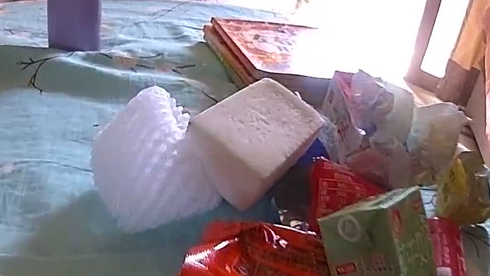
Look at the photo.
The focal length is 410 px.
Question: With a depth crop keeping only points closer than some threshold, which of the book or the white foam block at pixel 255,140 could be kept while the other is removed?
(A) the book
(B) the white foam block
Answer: B

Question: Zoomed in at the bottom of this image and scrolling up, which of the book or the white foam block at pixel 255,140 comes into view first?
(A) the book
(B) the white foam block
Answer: B

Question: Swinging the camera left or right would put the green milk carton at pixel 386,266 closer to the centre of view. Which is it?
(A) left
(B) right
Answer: B

